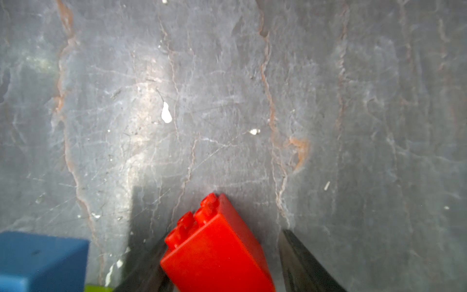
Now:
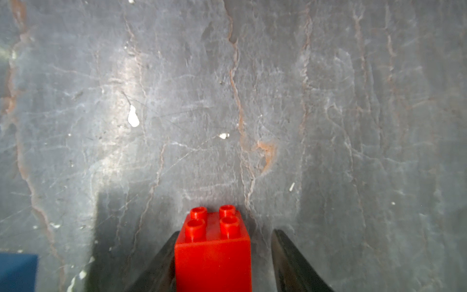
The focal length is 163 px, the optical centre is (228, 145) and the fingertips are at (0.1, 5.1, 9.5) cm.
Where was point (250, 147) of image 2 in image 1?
[282, 143]
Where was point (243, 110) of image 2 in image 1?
[274, 105]
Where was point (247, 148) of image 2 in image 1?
[279, 144]
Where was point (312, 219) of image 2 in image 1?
[349, 221]
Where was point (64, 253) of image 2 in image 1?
[104, 242]
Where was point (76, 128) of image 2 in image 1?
[115, 124]
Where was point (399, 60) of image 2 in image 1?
[453, 46]
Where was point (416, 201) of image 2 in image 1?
out of view
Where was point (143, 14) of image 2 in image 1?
[176, 13]
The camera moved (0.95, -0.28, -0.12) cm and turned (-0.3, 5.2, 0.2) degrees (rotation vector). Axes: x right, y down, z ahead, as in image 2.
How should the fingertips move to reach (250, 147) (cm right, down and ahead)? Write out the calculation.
In image 1: (282, 143)
Lens distortion: small
Without the rotation = (282, 143) rotated by (0.3, -5.2, -0.2) degrees = (266, 142)
Disparity in x = 266 − 250 = 16 px
Pixels from centre = 266 − 228 = 38 px
Depth = (focal length × move right − pixels from centre × move ahead) / disparity = (163 × 0.95 − 38 × (-0.12)) / 16 = (154.85 − (-4.56)) / 16 = 159.41 / 16 = 10.0 cm
Right of the camera = (x − centre x) × depth / focal length = (250 − 228) × 10.0 / 163 = 1.3 cm
Down from the camera = (y − centre y) × depth / focal length = (147 − 145) × 10.0 / 163 = 0.1 cm
Offset = (right, down, depth) − fingertips = (1.3, 0.1, 10.0) − (0.1, 5.1, 9.5) = (1.2, -5.0, 0.5) cm
Between the fingers? no
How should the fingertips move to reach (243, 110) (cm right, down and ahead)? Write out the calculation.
In image 1: (274, 105)
Lens distortion: small
Without the rotation = (274, 105) rotated by (0.3, -5.2, -0.2) degrees = (258, 105)
Disparity in x = 258 − 243 = 15 px
Pixels from centre = 258 − 228 = 30 px
Depth = (focal length × move right − pixels from centre × move ahead) / disparity = (163 × 0.95 − 30 × (-0.12)) / 15 = (154.85 − (-3.6)) / 15 = 158.45 / 15 = 10.6 cm
Right of the camera ≈ 0.9 cm
Down from the camera ≈ -2.1 cm
Offset = (right, down, depth) − fingertips = (0.9, -2.1, 10.6) − (0.1, 5.1, 9.5) = (0.8, -7.2, 1.1) cm
Between the fingers? no
